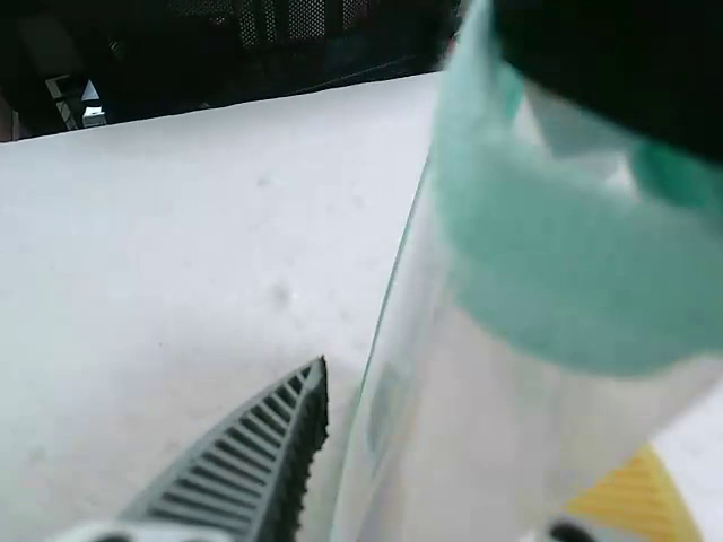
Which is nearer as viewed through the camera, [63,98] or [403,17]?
[403,17]

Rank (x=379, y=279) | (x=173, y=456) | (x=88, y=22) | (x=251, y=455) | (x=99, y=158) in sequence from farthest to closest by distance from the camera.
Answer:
(x=88, y=22), (x=99, y=158), (x=379, y=279), (x=173, y=456), (x=251, y=455)

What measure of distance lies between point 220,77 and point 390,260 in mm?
421

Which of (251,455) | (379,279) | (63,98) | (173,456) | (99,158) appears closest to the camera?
(251,455)

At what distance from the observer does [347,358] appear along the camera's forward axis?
265 mm

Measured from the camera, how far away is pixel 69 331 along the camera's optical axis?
0.29m

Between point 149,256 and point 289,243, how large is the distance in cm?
8.9

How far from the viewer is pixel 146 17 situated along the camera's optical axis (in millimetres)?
535

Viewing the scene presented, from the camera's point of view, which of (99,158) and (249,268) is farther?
(99,158)

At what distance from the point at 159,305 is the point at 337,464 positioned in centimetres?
15.3

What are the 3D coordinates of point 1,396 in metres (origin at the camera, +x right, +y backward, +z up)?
(-0.183, -0.260, -0.063)

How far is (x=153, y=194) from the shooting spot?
369 mm

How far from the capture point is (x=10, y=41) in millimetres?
1245

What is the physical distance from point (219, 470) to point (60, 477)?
0.607 ft

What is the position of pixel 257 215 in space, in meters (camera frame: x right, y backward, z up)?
(-0.072, -0.352, 0.041)

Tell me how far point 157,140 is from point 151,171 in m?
0.04

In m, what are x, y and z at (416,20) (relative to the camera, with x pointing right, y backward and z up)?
(0.069, -0.636, 0.314)

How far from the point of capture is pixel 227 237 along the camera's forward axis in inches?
13.29

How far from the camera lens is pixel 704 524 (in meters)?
0.21

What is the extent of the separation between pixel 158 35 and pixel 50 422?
0.46m

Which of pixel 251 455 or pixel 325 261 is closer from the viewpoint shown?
pixel 251 455

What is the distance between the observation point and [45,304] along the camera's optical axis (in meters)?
0.30

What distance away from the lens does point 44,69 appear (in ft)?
4.40
